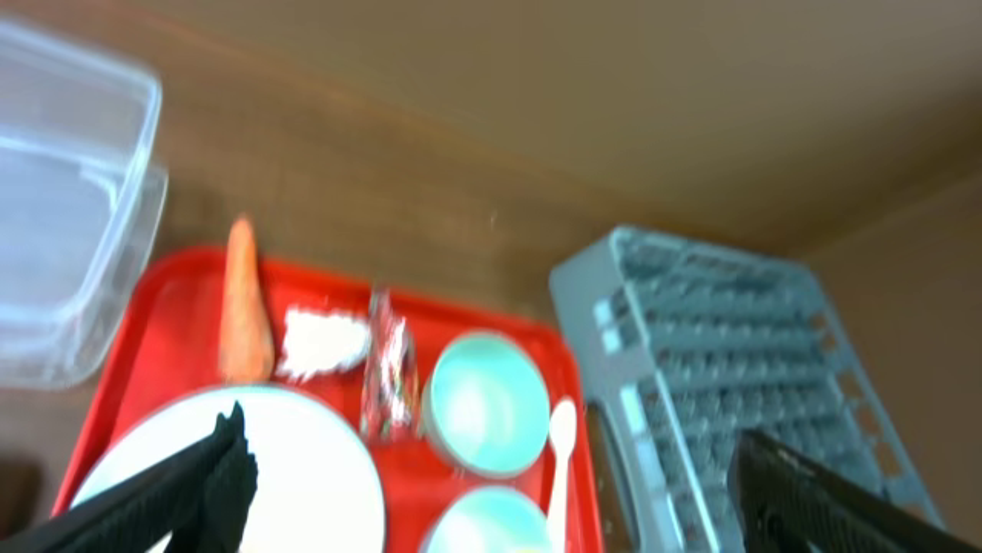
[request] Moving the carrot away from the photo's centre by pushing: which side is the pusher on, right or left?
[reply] right
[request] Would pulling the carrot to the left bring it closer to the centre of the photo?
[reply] no
